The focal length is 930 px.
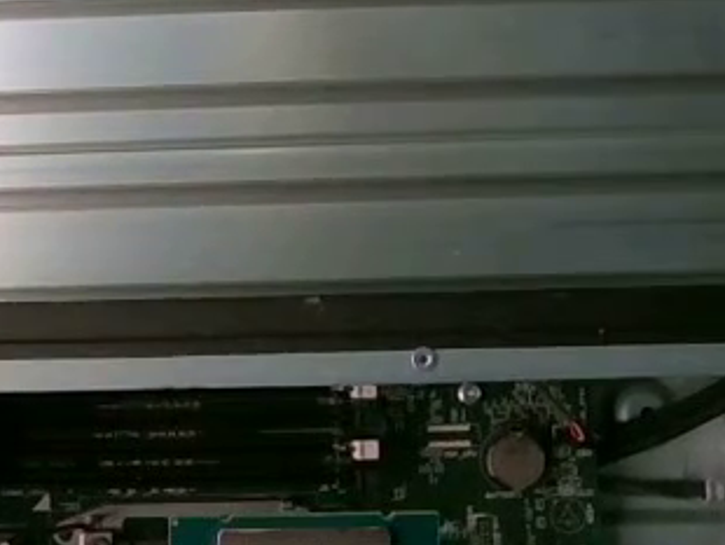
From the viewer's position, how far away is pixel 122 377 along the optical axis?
185mm

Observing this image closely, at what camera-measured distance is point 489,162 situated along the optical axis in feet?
1.209

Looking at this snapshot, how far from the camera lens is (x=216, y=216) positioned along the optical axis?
35.6cm

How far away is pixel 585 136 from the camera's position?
0.373 meters

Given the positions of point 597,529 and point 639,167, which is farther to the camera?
point 639,167

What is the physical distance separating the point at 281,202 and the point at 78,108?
8.9 cm

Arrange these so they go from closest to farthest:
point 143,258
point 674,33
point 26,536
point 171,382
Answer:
point 171,382
point 26,536
point 143,258
point 674,33

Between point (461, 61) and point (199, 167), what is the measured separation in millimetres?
112

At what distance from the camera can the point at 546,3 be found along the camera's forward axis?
0.378 meters

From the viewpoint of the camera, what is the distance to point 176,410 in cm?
32.9

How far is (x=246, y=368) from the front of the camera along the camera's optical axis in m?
0.187

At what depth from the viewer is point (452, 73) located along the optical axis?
371 mm

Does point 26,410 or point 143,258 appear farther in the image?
point 143,258

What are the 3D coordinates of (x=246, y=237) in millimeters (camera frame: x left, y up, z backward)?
(45, 14, -357)

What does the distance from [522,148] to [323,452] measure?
141mm

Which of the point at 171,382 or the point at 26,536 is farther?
the point at 26,536

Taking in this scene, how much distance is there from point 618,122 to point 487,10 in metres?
0.068

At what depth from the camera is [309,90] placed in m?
0.364

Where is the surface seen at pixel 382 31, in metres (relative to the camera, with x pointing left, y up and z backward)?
(-0.007, 0.096, -0.370)

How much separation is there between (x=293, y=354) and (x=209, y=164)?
0.612 feet

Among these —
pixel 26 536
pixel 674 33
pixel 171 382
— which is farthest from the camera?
pixel 674 33

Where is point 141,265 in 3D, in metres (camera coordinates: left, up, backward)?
(0.086, 0.003, -0.352)

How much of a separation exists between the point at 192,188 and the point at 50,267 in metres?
0.064
